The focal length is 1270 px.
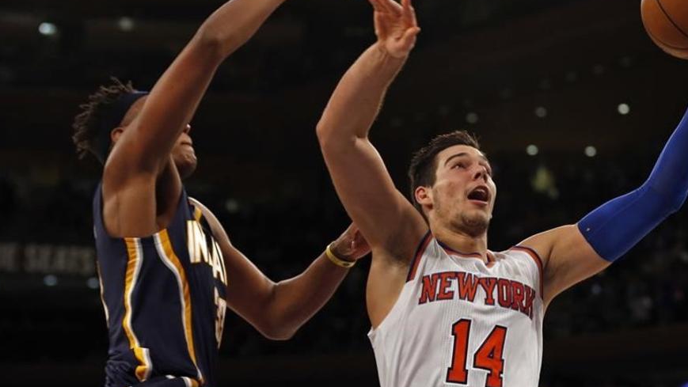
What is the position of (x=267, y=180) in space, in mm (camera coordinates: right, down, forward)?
(-1570, -279, 26420)

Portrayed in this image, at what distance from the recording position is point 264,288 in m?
4.85

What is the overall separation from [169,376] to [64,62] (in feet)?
66.6

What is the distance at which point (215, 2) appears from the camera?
25.4 m

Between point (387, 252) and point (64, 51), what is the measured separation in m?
21.4

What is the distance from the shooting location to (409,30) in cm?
382

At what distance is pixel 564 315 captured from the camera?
647 inches

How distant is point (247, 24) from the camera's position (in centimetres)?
380

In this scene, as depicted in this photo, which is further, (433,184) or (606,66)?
(606,66)

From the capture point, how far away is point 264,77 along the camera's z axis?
23.3 meters

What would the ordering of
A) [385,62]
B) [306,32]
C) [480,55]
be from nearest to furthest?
[385,62]
[480,55]
[306,32]

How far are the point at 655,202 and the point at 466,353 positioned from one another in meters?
0.92

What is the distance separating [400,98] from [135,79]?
489 centimetres

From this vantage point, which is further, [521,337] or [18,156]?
[18,156]

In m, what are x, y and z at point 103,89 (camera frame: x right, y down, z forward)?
(-0.81, -0.35, 4.34)

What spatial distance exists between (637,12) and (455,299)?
1466 centimetres

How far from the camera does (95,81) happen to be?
23228mm

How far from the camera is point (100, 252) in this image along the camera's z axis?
405 cm

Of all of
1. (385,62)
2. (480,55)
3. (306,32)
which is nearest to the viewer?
(385,62)

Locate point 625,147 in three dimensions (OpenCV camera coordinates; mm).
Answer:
(4778, -778, 21438)

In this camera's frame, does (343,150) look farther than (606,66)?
No

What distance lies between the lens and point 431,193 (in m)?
4.49

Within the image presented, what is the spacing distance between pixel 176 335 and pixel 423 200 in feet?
3.45
